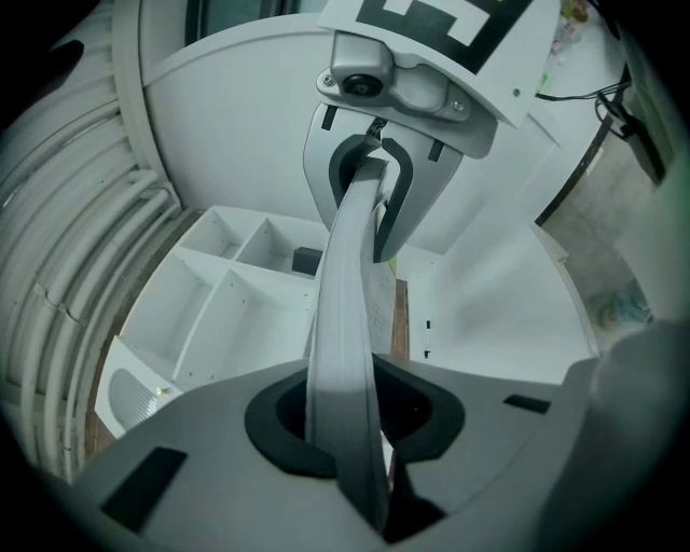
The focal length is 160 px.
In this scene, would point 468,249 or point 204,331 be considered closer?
point 204,331

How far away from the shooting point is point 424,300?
757mm

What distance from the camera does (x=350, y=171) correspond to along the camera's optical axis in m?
0.11

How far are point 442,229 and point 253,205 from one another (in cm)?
121.4

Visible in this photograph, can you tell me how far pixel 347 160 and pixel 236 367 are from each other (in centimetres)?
71.0

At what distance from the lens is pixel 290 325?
63.0 cm

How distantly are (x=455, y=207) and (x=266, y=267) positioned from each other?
100.5cm

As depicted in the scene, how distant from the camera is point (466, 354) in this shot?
430 mm

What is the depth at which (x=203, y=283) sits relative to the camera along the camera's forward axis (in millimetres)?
628

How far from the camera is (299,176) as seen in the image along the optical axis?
2.633 ft

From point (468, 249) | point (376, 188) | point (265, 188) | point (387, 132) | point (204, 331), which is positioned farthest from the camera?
point (265, 188)

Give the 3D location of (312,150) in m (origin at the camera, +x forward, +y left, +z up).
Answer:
(0.086, 0.022, 0.077)

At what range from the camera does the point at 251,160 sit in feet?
2.42

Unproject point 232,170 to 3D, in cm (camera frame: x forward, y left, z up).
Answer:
(78.9, 70.9, 64.1)

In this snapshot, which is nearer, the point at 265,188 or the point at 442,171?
the point at 442,171

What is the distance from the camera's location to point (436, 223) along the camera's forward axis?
2.717 ft

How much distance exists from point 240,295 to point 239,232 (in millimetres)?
364
